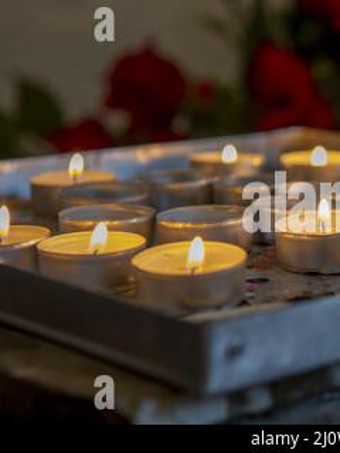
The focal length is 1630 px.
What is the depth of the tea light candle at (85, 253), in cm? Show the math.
Opposite edges: (37, 244), (130, 272)
Physical size ≈ 3.5 cm
Size in the image = √((130 − 37)² + (272 − 244)²) = 97 px
Distance from the camera = focal length × physical size ÷ size in the image = 1630 × 3.5 ÷ 97 = 58.8 cm
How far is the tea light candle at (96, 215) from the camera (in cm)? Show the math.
Opposite edges: (57, 215), (154, 223)
Physical size ≈ 3.9 cm
Size in the image = √((154 − 57)² + (223 − 215)²) = 97 px
Distance from the camera = focal length × physical size ÷ size in the image = 1630 × 3.9 ÷ 97 = 65.5 cm
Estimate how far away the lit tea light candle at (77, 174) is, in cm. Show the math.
Opposite edges: (39, 211), (108, 171)
Physical size ≈ 3.6 cm
Size in the image = √((108 − 39)² + (211 − 171)²) = 80 px
Distance from the camera = focal length × physical size ÷ size in the image = 1630 × 3.6 ÷ 80 = 73.3 cm
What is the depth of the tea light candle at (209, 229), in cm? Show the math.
Opposite edges: (155, 228), (252, 234)
Physical size ≈ 3.8 cm
Size in the image = √((252 − 155)² + (234 − 228)²) = 97 px
Distance from the camera = focal length × physical size ÷ size in the image = 1630 × 3.8 ÷ 97 = 63.9 cm
